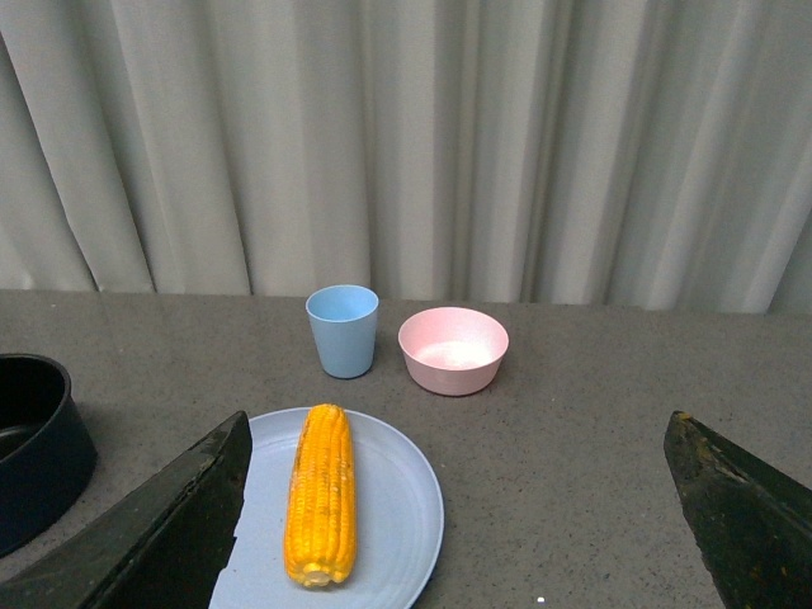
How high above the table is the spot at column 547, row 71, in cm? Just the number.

29.4

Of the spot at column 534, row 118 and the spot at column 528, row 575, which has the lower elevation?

spot at column 528, row 575

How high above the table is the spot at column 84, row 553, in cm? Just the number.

29.2

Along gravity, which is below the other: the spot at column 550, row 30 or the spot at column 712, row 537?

spot at column 712, row 537

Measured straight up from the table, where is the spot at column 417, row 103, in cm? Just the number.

26.0

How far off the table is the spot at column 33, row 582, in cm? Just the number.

29.3

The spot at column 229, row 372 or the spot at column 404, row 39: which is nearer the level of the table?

spot at column 229, row 372

